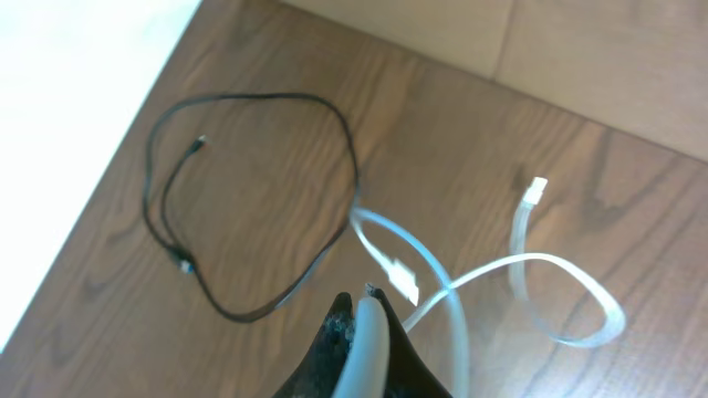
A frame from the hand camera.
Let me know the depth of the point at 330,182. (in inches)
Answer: 16.3 inches
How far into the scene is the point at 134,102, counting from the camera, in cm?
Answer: 49.5 centimetres
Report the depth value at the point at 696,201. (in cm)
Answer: 32.1 centimetres
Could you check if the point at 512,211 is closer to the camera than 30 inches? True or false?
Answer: true
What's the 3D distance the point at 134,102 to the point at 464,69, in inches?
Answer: 17.2 inches
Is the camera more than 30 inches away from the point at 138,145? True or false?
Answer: false
